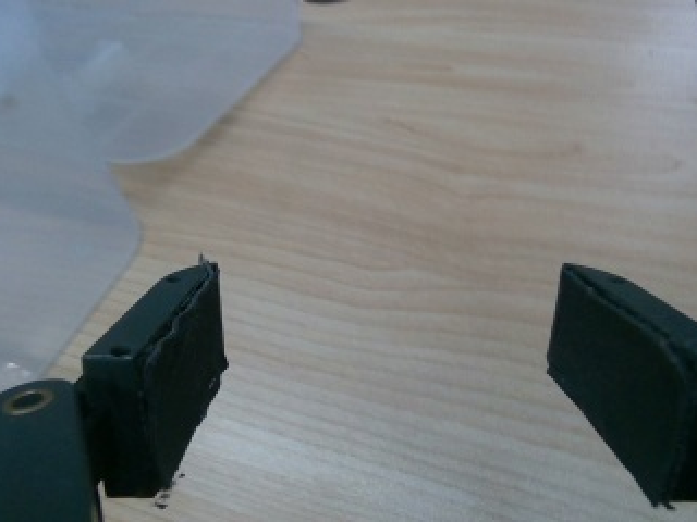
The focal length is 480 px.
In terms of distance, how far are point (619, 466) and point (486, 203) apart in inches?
4.44

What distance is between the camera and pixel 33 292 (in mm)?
168

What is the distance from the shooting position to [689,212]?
19.6 cm

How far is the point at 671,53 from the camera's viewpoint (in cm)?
27.0

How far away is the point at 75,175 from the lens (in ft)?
0.566

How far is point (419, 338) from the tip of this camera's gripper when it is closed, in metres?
0.065

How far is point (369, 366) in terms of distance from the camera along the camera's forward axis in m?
0.165

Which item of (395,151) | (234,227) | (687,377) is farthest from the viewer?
(395,151)

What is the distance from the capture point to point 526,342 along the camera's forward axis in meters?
0.166

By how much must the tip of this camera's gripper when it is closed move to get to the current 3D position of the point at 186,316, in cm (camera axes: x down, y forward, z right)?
(0.3, -3.4, -3.5)

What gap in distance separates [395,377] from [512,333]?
0.148 ft

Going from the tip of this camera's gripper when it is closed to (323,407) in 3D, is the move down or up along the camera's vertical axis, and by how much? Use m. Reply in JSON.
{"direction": "down", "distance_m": 0.043}

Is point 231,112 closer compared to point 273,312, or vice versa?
point 273,312

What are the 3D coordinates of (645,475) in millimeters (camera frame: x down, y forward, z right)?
(33, 72, 45)

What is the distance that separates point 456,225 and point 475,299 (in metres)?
0.038

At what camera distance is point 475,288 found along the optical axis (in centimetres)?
18.2

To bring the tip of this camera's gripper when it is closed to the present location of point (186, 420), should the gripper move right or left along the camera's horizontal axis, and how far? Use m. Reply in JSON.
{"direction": "left", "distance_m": 0.035}

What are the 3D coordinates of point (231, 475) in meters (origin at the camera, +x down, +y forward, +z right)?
(0.067, 0.147, -0.036)

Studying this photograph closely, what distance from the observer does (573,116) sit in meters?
0.242

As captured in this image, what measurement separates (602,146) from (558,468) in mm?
156

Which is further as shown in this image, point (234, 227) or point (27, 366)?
point (234, 227)

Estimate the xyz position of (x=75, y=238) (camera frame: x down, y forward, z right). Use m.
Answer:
(-0.009, 0.179, -0.104)

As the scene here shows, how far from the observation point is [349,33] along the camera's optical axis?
318 millimetres

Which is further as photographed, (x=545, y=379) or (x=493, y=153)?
(x=493, y=153)

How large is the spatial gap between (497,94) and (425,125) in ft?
0.156

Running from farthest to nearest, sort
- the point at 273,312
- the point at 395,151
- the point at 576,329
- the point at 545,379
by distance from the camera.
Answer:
the point at 395,151
the point at 273,312
the point at 545,379
the point at 576,329

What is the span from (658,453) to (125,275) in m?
0.195
